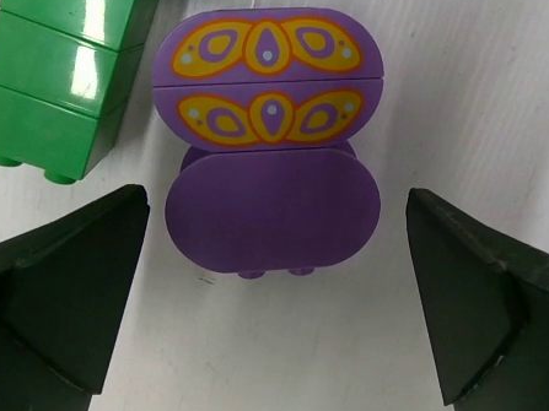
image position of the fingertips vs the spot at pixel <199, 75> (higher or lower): lower
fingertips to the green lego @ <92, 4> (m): 0.075
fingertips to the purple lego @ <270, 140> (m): 0.023
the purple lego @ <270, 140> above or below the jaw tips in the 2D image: above
